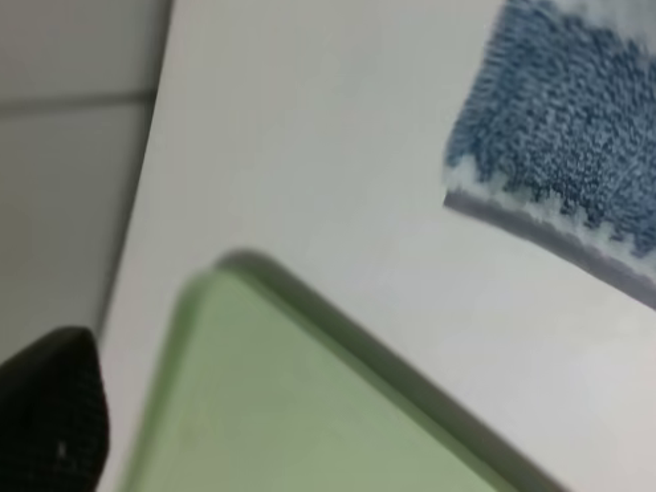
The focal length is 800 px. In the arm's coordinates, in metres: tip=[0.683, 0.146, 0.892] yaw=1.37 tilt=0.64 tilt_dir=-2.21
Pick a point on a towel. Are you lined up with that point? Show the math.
Towel: at (639, 127)
Spot straight below the gripper: (647, 242)
Offset right in the picture ≈ -0.003 m
Offset up in the picture ≈ 0.030 m
Picture right, in the arm's axes = (cos(yaw), sin(yaw)) = (cos(1.37), sin(1.37)) = (0.199, 0.980)
Picture up, in the arm's axes = (-sin(yaw), cos(yaw)) = (-0.980, 0.199)
Move = offset right × picture right + offset up × picture up = -0.003 × (0.199, 0.980) + 0.030 × (-0.980, 0.199) = (-0.030, 0.003) m
Goal = tip + move = (0.683, 0.146) + (-0.030, 0.003) = (0.653, 0.149) m
Length of the move = √((-0.030)² + 0.003²) = 0.030 m
Lined up (within 0.02 m)? 0.030 ≥ 0.02, so no
